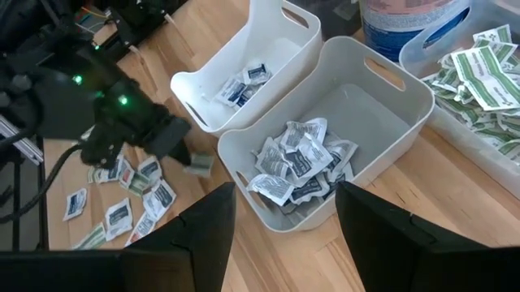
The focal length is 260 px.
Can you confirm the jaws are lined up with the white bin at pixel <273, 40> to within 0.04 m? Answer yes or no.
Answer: no
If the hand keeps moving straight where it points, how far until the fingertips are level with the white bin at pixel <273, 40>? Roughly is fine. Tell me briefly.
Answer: About 0.34 m along the axis.
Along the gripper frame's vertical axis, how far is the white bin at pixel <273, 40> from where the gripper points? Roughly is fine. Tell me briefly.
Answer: It's 0.07 m up in the gripper's frame.
